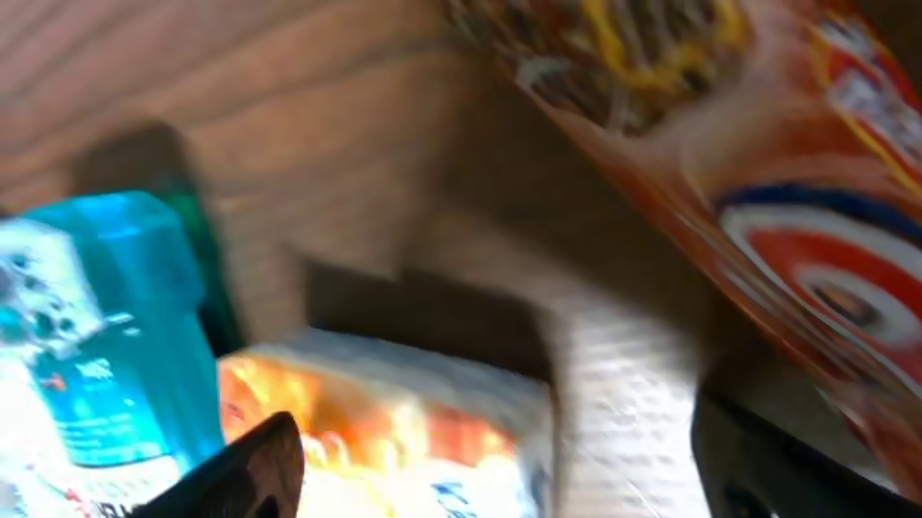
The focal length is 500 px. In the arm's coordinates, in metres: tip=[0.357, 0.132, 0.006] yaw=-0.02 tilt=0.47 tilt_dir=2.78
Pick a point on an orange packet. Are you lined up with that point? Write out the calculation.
Orange packet: pixel (398, 433)
Spot straight below the gripper: (483, 445)
Gap right in the image ≈ -0.015 m
Gap up in the image ≈ 0.003 m
Image right, in the arm's axes = (cos(yaw), sin(yaw)) = (cos(-0.02), sin(-0.02)) = (1.000, -0.020)
Image up, in the arm's axes = (-sin(yaw), cos(yaw)) = (0.020, 1.000)
Move = gap right * image right + gap up * image up = -0.015 * (1.000, -0.020) + 0.003 * (0.020, 1.000) = (-0.015, 0.003) m
Goal = tip + move = (0.357, 0.132) + (-0.015, 0.003) = (0.342, 0.135) m
Length of the move = sqrt((-0.015)^2 + 0.003^2) = 0.015 m
Lined up (within 0.02 m)? 0.015 < 0.02, so yes
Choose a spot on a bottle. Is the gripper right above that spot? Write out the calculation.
Bottle: pixel (90, 344)
Spot straight below the gripper: (483, 445)
Gap right in the image ≈ -0.103 m
Gap up in the image ≈ 0.006 m
Image right, in the arm's axes = (cos(yaw), sin(yaw)) = (cos(-0.02), sin(-0.02)) = (1.000, -0.020)
Image up, in the arm's axes = (-sin(yaw), cos(yaw)) = (0.020, 1.000)
Move = gap right * image right + gap up * image up = -0.103 * (1.000, -0.020) + 0.006 * (0.020, 1.000) = (-0.103, 0.008) m
Goal = tip + move = (0.357, 0.132) + (-0.103, 0.008) = (0.254, 0.140) m
Length of the move = sqrt((-0.103)^2 + 0.008^2) = 0.103 m
Lined up (within 0.02 m)? 0.103 >= 0.02, so no
